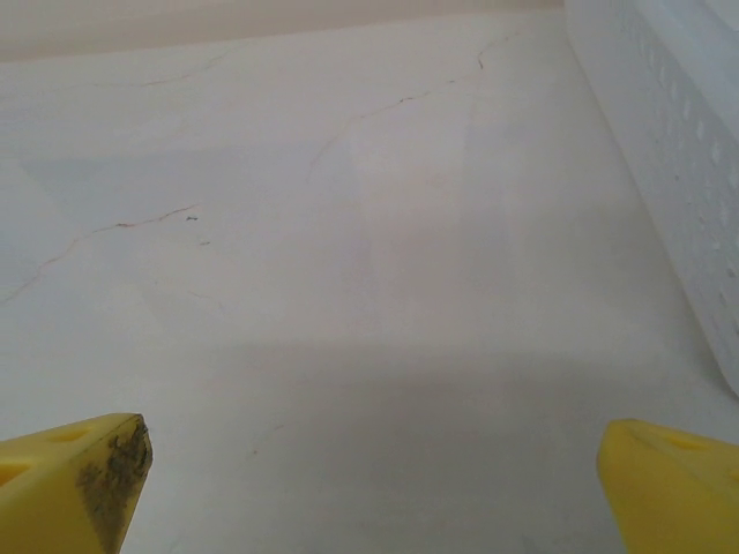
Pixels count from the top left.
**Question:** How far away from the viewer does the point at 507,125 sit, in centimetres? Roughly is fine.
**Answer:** The camera is 26 centimetres from the point at 507,125.

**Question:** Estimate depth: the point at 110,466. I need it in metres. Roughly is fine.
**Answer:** Around 0.08 metres.

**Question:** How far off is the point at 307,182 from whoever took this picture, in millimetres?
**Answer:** Roughly 255 millimetres from the viewpoint.

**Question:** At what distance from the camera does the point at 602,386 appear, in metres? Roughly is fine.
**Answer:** It's roughly 0.16 metres from the lens.

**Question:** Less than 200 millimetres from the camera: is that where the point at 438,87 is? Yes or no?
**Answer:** No

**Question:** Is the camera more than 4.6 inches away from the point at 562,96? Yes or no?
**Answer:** Yes

